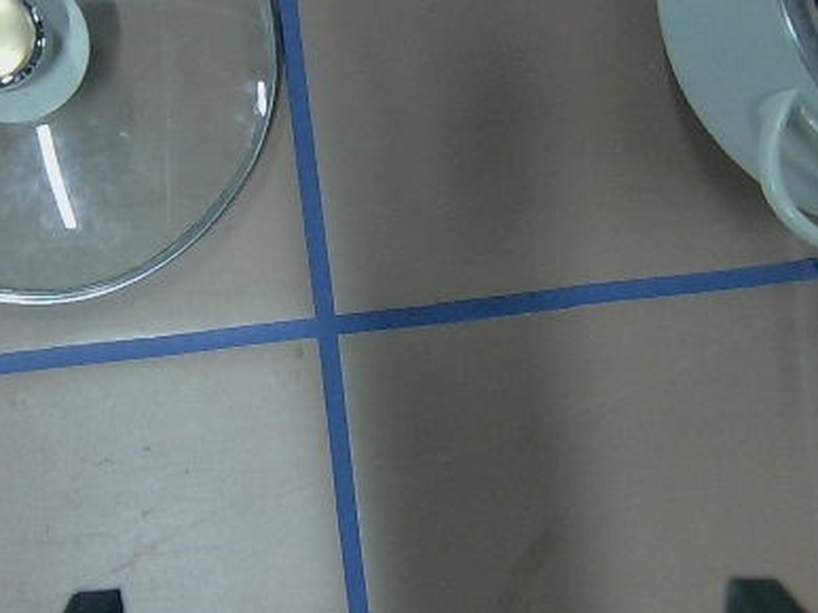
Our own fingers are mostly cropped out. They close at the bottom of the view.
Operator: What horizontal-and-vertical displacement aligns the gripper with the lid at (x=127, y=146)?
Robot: Shift 117 mm to the left and 77 mm up.
